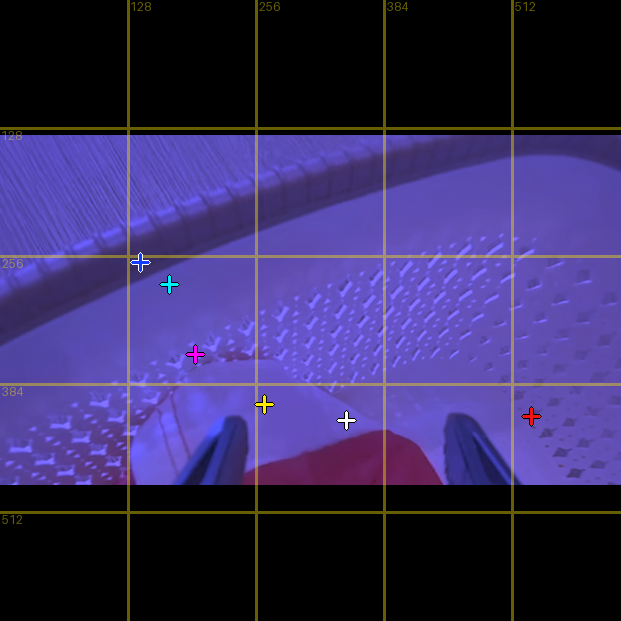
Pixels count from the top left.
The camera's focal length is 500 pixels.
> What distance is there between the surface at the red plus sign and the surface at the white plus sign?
Roughly 10.1 cm in a straight line.
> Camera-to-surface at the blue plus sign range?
Roughly 13.2 cm.
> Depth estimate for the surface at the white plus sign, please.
It's 21.3 cm away.
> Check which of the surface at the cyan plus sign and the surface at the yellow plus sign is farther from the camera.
I'd go with the surface at the yellow plus sign.
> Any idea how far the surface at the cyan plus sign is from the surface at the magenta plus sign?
I get 3.9 cm.
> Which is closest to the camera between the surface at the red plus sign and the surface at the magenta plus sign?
The surface at the magenta plus sign is closest.
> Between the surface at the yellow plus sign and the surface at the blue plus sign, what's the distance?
Somewhere around 8.5 cm.
